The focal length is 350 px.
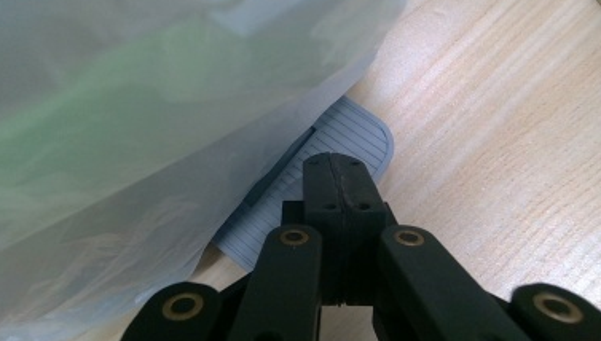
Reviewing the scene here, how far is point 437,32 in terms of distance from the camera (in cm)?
14.6

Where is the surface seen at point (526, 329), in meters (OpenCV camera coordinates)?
(0.036, 0.025, 0.054)

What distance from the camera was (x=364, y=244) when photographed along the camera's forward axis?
3.04 inches

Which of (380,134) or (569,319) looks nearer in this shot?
(569,319)

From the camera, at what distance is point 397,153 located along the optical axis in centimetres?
12.8

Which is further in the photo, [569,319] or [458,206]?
[458,206]

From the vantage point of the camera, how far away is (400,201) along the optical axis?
0.395 feet

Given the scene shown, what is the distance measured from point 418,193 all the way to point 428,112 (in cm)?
3.3

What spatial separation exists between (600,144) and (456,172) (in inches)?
1.90

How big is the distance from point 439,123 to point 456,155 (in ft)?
0.047

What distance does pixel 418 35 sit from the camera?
0.484 ft

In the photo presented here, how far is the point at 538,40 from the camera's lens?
5.35 inches

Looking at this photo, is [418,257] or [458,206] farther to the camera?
[458,206]

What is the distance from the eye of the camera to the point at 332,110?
0.405 feet

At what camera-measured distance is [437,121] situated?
0.425ft

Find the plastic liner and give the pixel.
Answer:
[126,136]

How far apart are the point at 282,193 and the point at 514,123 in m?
0.088

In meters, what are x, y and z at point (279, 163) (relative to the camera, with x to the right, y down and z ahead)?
(-0.007, -0.002, 0.114)

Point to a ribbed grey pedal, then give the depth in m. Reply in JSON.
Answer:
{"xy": [348, 141], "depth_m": 0.117}
